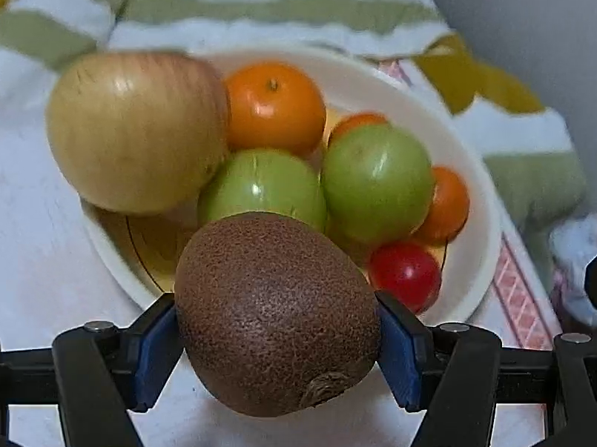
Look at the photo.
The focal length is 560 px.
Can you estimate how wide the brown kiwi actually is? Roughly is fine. Somewhere near 2 inches.
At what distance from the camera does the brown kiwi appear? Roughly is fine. The camera is 5 inches from the brown kiwi.
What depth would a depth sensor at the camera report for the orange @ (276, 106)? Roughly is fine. Estimated at 10 inches.
